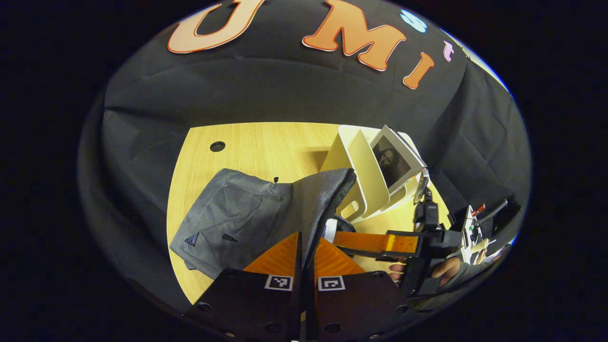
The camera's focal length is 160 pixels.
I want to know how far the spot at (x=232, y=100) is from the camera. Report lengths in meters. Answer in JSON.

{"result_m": 0.444}

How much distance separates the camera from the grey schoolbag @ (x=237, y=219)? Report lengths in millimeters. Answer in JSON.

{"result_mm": 309}

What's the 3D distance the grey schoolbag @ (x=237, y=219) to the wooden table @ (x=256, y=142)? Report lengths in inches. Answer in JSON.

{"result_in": 13.0}

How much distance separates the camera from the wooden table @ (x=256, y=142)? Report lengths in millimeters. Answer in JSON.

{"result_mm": 525}

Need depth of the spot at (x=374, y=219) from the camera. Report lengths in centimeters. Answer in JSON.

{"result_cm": 43.9}

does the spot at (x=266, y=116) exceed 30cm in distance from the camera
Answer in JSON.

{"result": true}

